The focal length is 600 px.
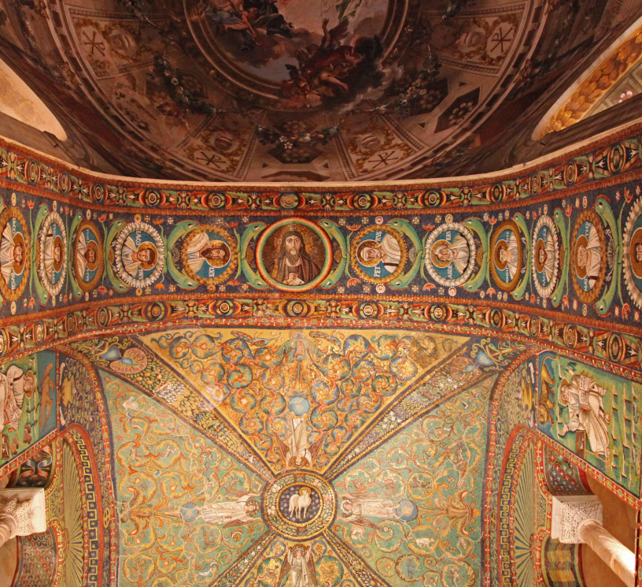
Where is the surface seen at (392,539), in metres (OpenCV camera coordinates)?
(1.14, 3.95, 9.78)

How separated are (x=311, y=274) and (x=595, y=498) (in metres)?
4.82

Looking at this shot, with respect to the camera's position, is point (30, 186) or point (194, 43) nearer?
point (30, 186)

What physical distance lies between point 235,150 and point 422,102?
2.94 m

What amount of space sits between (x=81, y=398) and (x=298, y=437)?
3325mm

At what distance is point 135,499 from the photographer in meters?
9.51

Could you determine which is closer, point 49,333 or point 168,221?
point 49,333

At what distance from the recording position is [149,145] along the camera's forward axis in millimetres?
8779

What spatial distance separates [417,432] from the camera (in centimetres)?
938

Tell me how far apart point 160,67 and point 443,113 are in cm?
428

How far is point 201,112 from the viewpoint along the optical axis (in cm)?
909

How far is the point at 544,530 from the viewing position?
28.5 feet

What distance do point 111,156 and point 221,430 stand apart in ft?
14.5

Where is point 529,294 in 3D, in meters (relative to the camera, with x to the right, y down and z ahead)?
(2.43, 0.01, 7.02)

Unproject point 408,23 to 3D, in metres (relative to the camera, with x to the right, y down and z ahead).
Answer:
(1.31, -4.04, 8.87)

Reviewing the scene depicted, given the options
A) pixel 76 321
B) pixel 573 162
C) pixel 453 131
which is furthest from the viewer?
pixel 453 131

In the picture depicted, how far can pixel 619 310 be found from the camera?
17.5 feet

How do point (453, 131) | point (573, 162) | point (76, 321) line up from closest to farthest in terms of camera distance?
point (573, 162)
point (76, 321)
point (453, 131)

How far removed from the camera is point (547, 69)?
25.7 feet

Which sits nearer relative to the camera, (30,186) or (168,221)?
(30,186)

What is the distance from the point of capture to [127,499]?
9487 millimetres

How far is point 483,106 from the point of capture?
334 inches

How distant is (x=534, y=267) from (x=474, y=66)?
11.1 ft
